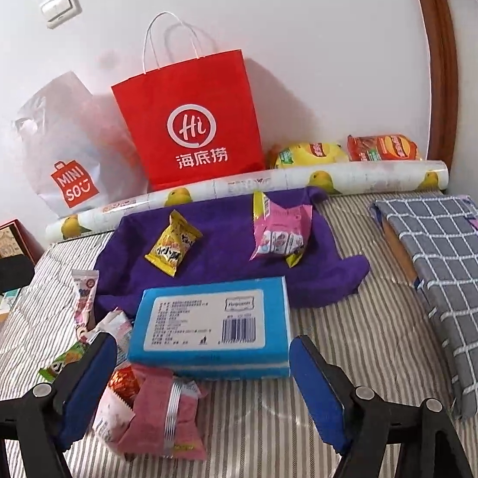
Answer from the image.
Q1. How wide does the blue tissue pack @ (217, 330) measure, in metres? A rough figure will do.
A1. 0.10 metres

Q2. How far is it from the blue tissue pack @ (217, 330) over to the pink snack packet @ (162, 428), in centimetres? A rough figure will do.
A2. 10 centimetres

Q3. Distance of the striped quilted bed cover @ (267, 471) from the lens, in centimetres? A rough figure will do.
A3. 18 centimetres

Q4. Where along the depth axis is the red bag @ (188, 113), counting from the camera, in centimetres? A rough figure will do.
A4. 40 centimetres

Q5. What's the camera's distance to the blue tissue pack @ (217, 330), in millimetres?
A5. 238 millimetres

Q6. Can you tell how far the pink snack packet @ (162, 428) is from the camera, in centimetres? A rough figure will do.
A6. 20 centimetres

